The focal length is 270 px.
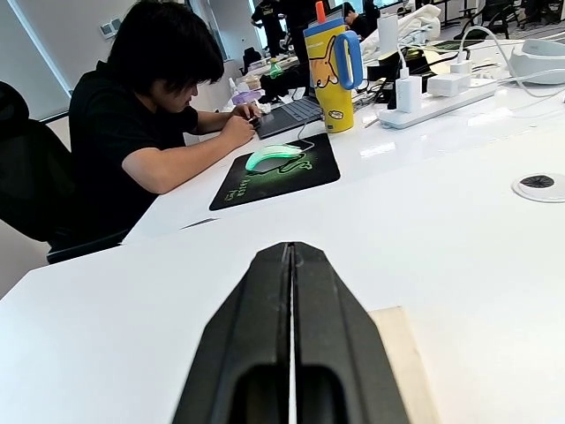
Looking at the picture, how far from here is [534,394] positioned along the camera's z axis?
0.479 ft

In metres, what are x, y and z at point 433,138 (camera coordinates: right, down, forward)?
(0.250, -0.161, 0.460)

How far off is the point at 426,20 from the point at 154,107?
1.334m

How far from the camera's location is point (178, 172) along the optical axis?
0.624 meters

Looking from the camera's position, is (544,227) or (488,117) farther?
(488,117)

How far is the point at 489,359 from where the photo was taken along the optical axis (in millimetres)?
167

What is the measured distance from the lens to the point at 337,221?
0.336 metres

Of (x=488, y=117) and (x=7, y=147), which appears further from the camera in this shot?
(x=7, y=147)

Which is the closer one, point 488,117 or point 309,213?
point 309,213

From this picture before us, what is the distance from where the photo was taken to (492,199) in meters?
0.288

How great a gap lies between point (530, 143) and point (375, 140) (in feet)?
0.777

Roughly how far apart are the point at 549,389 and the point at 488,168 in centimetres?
27.5

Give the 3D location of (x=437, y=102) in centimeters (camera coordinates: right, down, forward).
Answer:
(29.2, -25.3, 52.5)

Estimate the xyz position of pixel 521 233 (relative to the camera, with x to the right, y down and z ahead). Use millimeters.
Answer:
(209, 1, 239)

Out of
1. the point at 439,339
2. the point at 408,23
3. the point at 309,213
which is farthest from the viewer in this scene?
the point at 408,23

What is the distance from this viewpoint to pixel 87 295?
0.355 meters

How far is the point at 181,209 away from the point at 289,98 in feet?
2.693

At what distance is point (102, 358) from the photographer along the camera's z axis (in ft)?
0.845

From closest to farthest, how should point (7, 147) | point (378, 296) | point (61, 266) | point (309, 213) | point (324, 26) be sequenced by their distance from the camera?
point (378, 296) < point (309, 213) < point (61, 266) < point (324, 26) < point (7, 147)

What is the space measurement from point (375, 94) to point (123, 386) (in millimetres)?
829

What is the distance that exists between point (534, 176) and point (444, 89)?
30.5cm

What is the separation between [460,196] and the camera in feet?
1.007

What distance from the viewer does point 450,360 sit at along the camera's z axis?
0.568 feet
